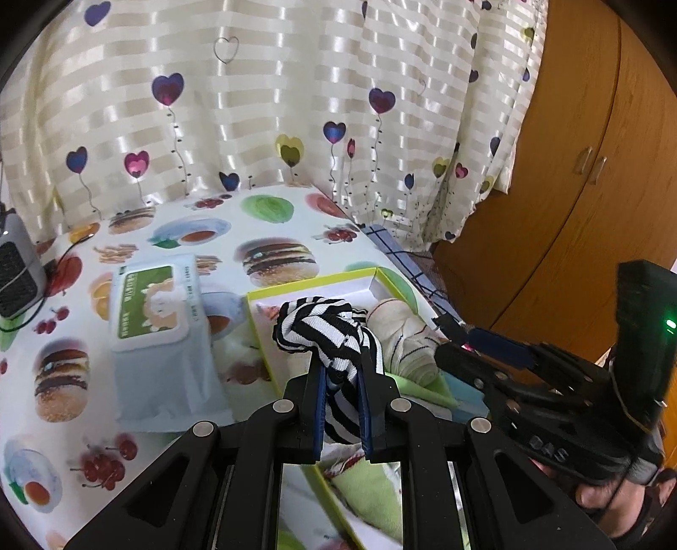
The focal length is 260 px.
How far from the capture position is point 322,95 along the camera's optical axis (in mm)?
396

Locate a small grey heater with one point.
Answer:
(17, 275)

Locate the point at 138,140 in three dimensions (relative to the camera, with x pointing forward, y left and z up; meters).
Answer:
(0.298, 0.346, 0.255)

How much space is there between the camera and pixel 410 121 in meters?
0.540

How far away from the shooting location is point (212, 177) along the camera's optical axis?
440 mm

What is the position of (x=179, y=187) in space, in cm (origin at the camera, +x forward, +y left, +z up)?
(42.0, 31.4, 19.8)

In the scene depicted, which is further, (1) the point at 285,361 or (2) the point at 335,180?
(2) the point at 335,180

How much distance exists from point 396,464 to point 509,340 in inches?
4.72

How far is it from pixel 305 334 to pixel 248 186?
466 millimetres

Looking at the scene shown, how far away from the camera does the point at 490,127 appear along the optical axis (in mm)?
561

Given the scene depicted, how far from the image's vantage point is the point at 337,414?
0.104 m

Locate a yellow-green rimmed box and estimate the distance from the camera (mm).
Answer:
(309,284), 266 mm

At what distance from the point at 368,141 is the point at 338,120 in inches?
5.83

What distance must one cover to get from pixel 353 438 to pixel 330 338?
0.049 meters

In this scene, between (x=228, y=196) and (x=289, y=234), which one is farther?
(x=228, y=196)

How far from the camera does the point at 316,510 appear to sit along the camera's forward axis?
13.9cm

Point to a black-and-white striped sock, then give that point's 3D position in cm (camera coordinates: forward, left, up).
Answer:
(317, 326), at (10.9, 0.8, -1.6)

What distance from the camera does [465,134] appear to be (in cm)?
61.5

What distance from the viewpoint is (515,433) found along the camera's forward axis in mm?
83
